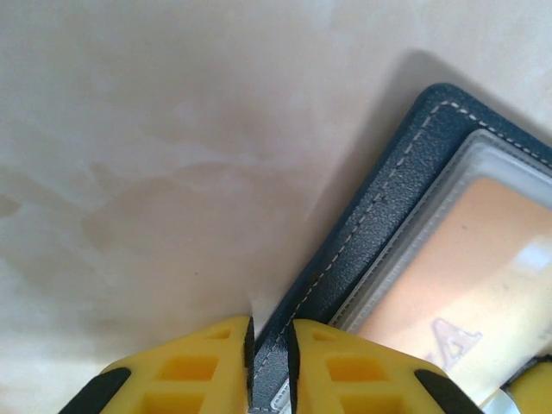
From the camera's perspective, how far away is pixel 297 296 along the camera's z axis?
0.087 metres

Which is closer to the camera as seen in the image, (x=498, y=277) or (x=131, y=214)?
(x=131, y=214)

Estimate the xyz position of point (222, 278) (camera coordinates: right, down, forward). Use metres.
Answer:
(-0.012, 0.017, 0.084)

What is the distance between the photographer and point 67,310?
79 mm

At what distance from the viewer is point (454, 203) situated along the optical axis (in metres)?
0.080

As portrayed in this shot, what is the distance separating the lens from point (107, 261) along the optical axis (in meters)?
0.076

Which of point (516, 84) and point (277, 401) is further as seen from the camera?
point (277, 401)

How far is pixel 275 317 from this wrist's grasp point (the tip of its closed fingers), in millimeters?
7

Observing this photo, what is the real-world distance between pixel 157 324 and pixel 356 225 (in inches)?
2.19

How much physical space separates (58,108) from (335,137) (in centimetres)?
5.4

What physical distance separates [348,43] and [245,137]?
0.027 m

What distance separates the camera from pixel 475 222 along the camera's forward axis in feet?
0.275

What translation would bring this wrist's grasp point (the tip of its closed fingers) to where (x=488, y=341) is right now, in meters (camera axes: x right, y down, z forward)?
(0.068, 0.007, 0.012)

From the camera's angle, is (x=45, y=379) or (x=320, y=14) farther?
(x=45, y=379)

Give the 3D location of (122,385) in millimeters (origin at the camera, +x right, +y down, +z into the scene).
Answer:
(-26, 30, 58)

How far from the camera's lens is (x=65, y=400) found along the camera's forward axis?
0.091 m

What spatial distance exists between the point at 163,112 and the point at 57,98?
18mm

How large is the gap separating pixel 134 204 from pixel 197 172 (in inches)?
0.58

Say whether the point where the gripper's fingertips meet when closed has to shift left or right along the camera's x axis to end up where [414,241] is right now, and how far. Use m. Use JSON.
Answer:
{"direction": "right", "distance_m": 0.034}

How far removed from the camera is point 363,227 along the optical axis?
8.0 centimetres

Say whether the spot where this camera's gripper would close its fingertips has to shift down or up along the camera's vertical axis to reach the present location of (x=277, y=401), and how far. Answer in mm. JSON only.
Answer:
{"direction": "down", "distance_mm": 25}

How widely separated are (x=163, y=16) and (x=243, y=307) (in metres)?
0.067

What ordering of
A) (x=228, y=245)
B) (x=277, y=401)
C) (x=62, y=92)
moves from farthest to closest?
1. (x=277, y=401)
2. (x=228, y=245)
3. (x=62, y=92)

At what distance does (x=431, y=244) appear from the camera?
8.4cm

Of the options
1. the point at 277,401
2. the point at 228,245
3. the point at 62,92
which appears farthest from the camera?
the point at 277,401

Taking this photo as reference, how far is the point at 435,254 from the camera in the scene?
3.37 inches

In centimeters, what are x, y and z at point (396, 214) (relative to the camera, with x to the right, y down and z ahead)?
(3.0, 0.1, 8.0)
